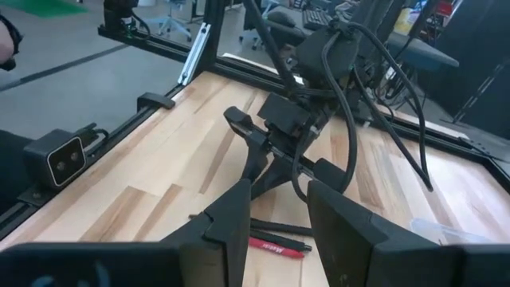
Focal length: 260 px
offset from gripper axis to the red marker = left 5 mm, down 151 mm
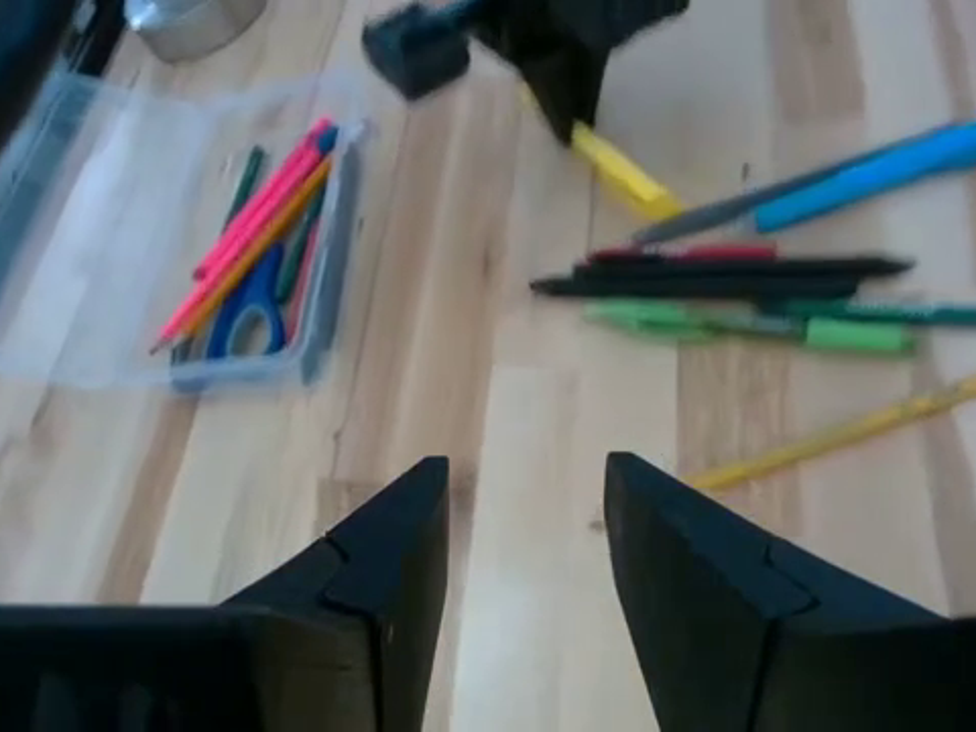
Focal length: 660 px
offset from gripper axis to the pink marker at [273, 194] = left 135 mm, up 20 mm
